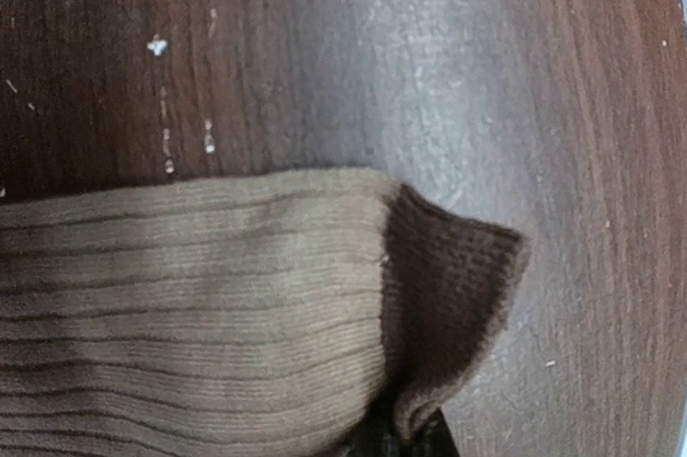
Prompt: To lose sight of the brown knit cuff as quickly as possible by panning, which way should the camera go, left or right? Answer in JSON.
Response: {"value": "left"}

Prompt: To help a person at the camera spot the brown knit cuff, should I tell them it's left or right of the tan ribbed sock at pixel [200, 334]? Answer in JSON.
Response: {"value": "right"}

